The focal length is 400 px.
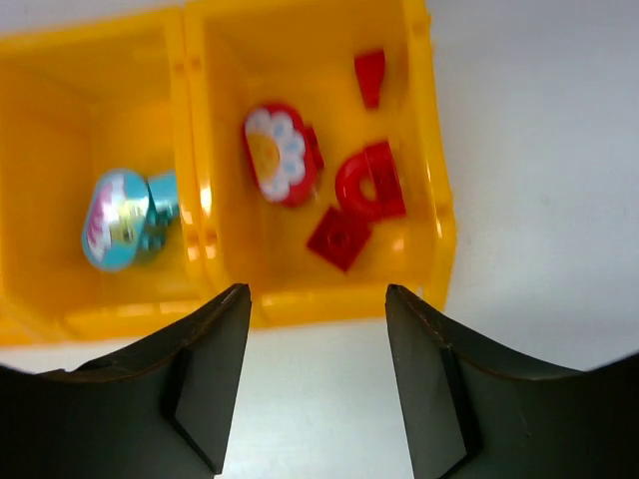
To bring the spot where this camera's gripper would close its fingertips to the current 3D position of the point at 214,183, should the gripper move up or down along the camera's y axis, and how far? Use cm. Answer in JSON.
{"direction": "up", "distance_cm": 4.8}

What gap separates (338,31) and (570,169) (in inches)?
6.54

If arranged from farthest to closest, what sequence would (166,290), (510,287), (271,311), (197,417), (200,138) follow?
(166,290) → (510,287) → (271,311) → (200,138) → (197,417)

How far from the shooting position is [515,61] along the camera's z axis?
251mm

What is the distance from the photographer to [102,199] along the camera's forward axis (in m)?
0.245

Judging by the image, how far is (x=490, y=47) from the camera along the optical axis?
254 millimetres

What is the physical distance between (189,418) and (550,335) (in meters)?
0.235

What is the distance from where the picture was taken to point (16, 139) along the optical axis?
219mm

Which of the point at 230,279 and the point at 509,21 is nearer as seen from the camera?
the point at 230,279

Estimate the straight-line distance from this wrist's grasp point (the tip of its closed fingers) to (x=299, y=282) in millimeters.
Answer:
111

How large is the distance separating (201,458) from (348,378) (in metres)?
0.176

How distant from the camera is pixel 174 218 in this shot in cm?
26.9

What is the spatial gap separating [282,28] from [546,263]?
0.211 meters

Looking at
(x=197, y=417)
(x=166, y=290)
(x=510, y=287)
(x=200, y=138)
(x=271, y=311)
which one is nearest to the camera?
(x=197, y=417)

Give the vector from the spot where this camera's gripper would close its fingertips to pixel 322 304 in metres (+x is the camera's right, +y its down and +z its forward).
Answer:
(0.004, 0.016, 0.069)

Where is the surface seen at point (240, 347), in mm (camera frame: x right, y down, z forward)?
(-26, 38, 136)

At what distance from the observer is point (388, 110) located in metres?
0.258

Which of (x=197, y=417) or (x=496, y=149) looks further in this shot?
(x=496, y=149)

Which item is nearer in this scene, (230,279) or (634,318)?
(230,279)

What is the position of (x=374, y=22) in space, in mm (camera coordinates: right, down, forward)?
(32, -119, 215)

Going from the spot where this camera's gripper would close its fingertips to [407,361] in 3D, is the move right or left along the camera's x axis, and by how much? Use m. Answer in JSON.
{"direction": "right", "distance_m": 0.026}

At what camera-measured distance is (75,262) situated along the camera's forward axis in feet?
0.825

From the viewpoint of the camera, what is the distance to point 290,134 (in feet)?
0.763

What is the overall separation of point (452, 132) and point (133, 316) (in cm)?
22.9

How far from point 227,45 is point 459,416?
22.2 cm

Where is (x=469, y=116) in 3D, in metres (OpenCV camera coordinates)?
(0.100, -0.079, 0.254)

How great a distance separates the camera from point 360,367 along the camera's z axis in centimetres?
25.7
